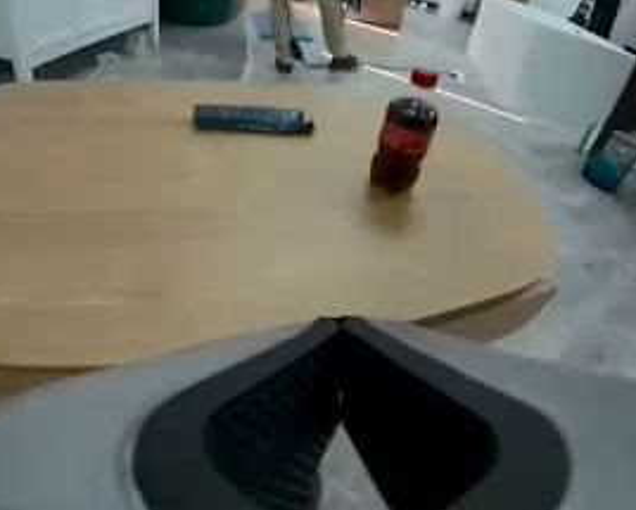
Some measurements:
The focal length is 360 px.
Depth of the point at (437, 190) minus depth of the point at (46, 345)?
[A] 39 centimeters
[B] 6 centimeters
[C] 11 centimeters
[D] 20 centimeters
[D] 20 centimeters
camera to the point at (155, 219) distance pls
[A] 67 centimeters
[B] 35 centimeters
[B] 35 centimeters
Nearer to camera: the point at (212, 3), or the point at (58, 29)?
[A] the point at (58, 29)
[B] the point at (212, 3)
[A] the point at (58, 29)
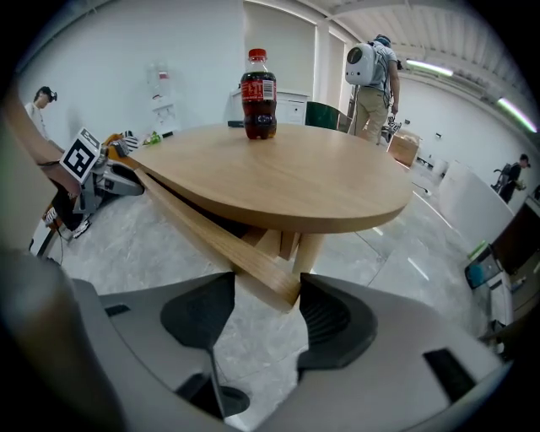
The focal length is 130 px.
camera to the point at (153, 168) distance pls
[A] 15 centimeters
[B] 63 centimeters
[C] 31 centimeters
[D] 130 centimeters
[A] 15 centimeters
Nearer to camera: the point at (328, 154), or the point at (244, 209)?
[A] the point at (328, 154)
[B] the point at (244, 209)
[B] the point at (244, 209)
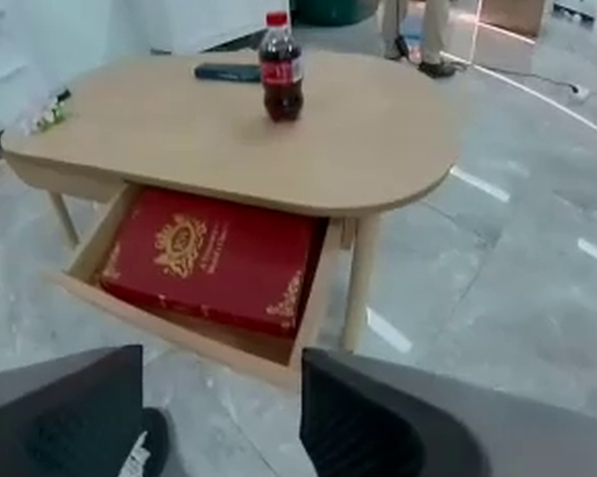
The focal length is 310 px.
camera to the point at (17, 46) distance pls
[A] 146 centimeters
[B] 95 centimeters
[B] 95 centimeters
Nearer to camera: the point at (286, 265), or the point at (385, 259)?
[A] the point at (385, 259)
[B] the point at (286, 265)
[B] the point at (286, 265)
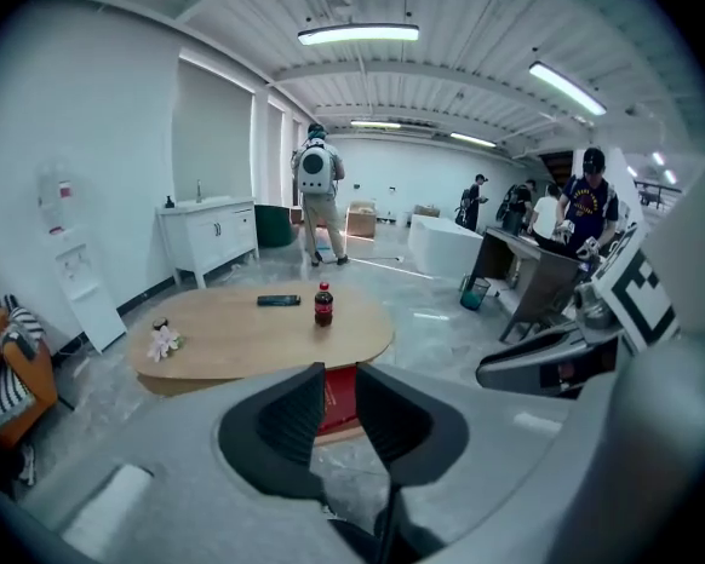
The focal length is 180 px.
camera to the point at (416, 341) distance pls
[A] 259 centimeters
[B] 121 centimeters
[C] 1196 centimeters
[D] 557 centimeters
[B] 121 centimeters
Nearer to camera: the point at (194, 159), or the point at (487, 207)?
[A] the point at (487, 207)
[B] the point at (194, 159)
[B] the point at (194, 159)
